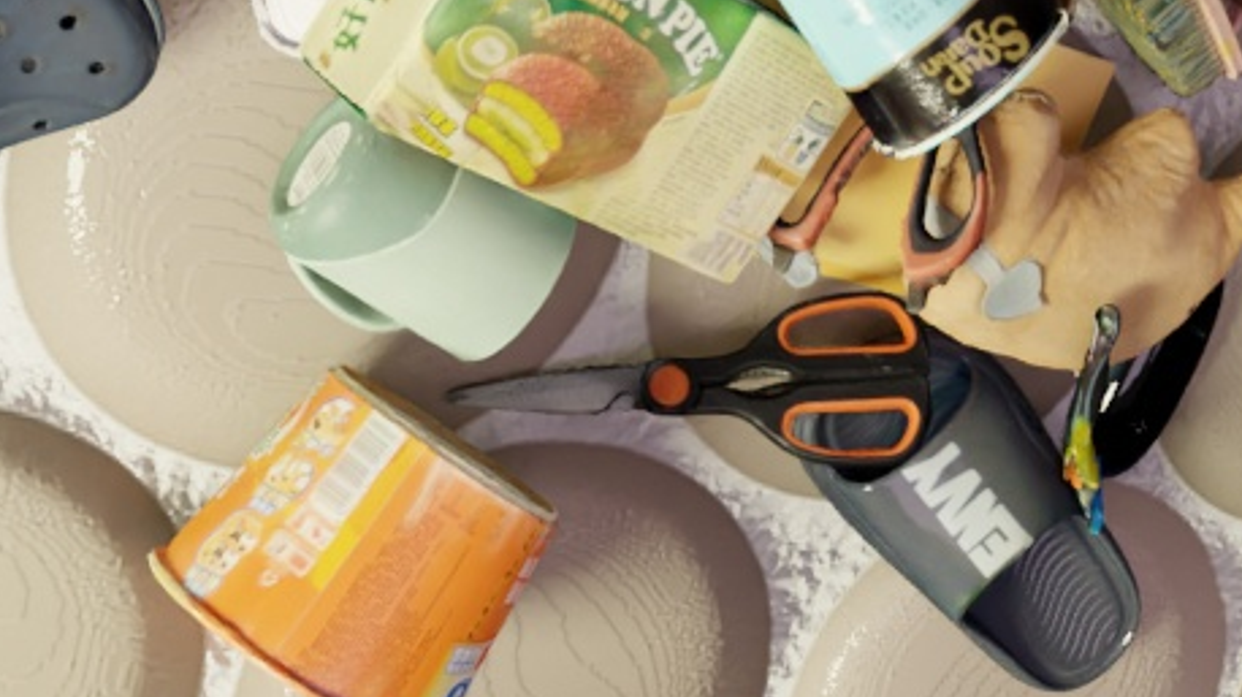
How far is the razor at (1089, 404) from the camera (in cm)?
120.4
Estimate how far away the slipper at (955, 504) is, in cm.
125.1
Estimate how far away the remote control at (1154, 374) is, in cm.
129.4
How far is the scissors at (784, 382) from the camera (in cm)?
116.5
